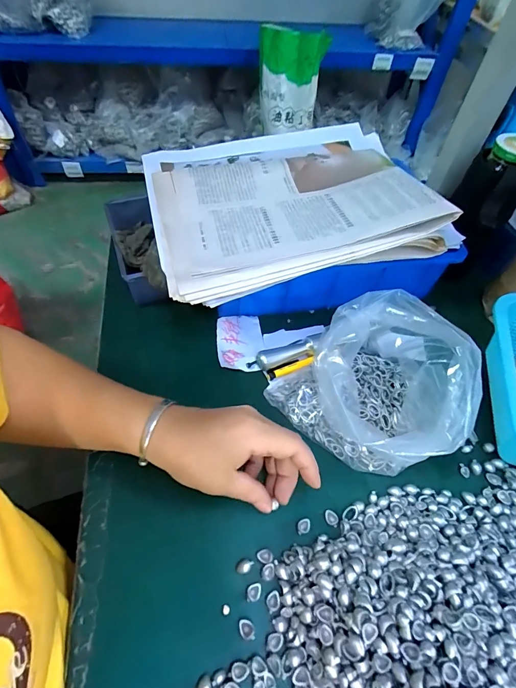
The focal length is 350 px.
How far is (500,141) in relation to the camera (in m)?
0.364

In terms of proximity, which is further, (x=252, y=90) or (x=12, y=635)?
(x=252, y=90)

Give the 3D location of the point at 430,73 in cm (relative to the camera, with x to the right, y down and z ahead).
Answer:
(67.1, -105.0, 137.8)

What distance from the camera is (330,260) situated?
0.331 m

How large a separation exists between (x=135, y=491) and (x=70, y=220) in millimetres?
1605

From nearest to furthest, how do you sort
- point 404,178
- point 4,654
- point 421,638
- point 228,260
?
point 4,654 → point 421,638 → point 228,260 → point 404,178

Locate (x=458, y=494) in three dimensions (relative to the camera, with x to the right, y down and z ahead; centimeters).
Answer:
(18.4, 13.7, 32.4)

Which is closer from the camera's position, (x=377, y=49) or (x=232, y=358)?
(x=232, y=358)

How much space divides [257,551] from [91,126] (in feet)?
6.438

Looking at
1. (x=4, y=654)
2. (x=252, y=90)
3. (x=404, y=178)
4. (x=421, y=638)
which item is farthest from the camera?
(x=252, y=90)

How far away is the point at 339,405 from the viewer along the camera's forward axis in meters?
0.338

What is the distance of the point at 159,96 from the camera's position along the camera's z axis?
5.129 feet

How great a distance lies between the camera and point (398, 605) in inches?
9.62

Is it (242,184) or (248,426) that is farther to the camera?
(242,184)

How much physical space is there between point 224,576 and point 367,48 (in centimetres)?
170.8

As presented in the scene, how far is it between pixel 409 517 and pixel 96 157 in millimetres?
1988

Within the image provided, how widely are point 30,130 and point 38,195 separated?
0.293 meters

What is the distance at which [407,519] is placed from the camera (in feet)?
0.979

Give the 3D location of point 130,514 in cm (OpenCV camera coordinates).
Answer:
(-10.7, 14.3, 29.6)

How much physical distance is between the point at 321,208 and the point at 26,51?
1.836m

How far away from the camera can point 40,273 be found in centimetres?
146.6

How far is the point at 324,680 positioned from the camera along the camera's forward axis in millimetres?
237

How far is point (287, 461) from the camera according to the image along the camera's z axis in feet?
0.943
